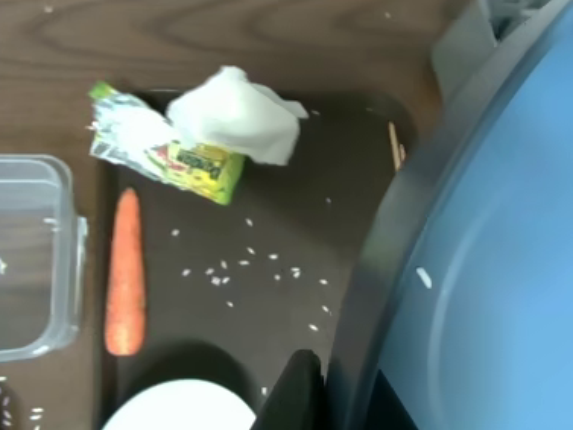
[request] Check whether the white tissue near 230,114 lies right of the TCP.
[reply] No
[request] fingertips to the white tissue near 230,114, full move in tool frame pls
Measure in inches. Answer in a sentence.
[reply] You'd move 3.7 in left, 2.2 in down and 14.3 in forward.
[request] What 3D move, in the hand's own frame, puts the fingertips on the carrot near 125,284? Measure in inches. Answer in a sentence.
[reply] Using the gripper's own axes, the move from the fingertips to the carrot near 125,284 is 6.3 in left, 6.1 in down and 9.6 in forward.
